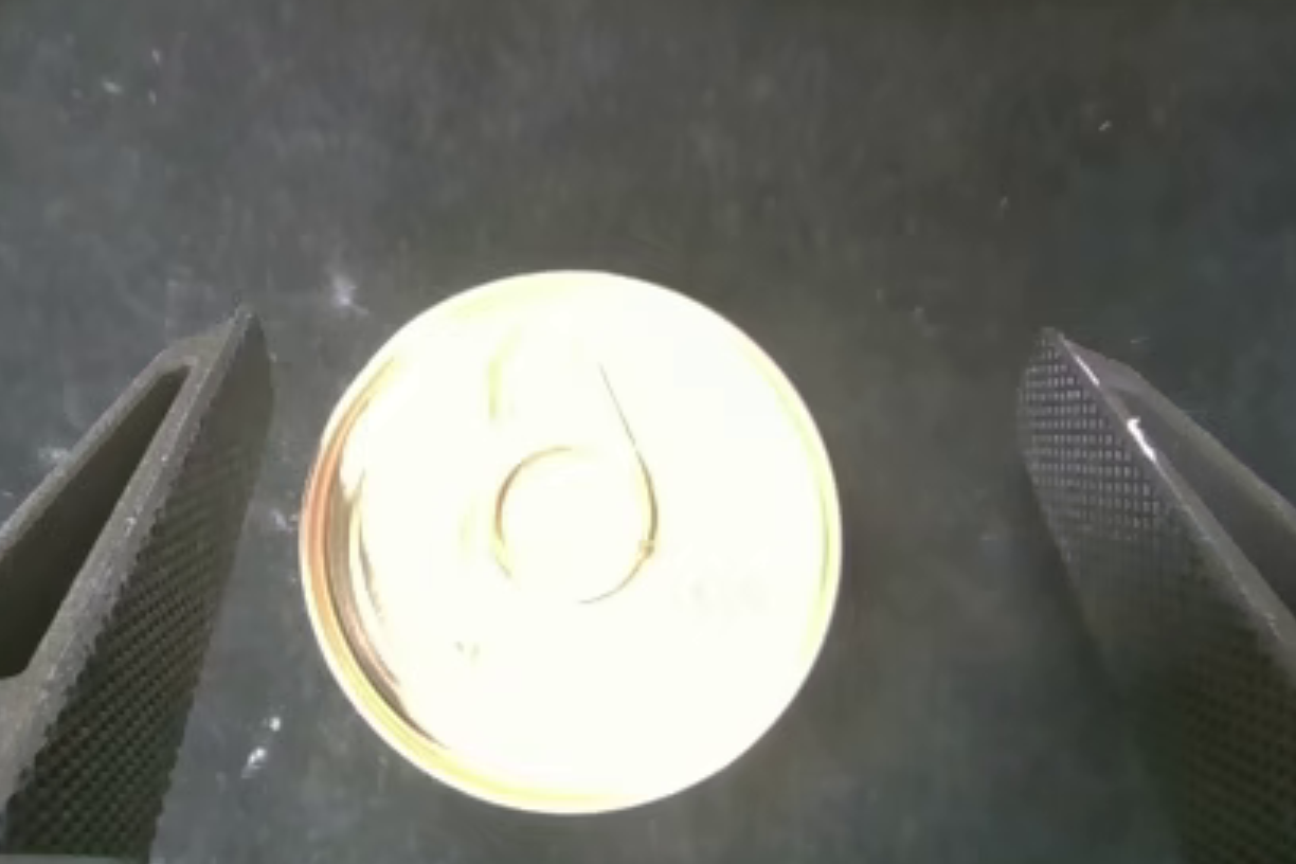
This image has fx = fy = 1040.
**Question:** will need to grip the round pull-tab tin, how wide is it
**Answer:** 6.7 cm

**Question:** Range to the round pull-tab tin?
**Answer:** 12.8 cm

